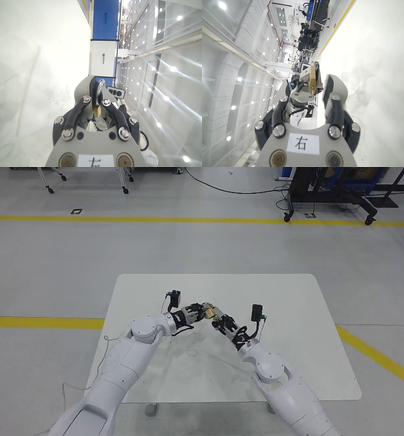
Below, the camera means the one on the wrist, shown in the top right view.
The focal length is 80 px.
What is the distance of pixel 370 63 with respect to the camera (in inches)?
8.08

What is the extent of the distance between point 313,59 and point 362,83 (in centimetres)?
515.0

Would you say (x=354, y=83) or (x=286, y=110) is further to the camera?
(x=354, y=83)

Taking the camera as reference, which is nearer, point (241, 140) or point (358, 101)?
point (358, 101)

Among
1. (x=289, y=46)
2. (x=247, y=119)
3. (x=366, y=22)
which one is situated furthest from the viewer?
(x=289, y=46)

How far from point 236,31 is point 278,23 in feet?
12.336

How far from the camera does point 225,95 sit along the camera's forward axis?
337.8 cm

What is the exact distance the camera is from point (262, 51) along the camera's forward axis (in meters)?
5.453

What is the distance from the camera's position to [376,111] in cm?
17.1

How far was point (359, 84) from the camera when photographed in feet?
0.778

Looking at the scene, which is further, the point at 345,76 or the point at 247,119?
the point at 247,119

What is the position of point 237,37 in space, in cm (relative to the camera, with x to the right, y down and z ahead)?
(-327.3, -204.9, 338.6)

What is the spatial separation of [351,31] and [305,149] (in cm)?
40.0

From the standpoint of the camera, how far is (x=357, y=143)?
70 mm

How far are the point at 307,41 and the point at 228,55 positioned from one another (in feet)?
13.847

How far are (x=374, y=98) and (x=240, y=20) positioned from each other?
556.7 cm

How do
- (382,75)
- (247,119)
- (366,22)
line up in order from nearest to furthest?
(382,75) < (366,22) < (247,119)

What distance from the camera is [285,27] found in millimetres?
6204

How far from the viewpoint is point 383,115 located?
0.154m

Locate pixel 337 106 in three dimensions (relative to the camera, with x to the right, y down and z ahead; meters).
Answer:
(0.038, 0.031, 0.086)

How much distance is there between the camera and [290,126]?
0.241ft

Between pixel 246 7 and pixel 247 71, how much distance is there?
3469 millimetres

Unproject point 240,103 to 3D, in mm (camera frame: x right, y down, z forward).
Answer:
(-3828, 1398, 4188)
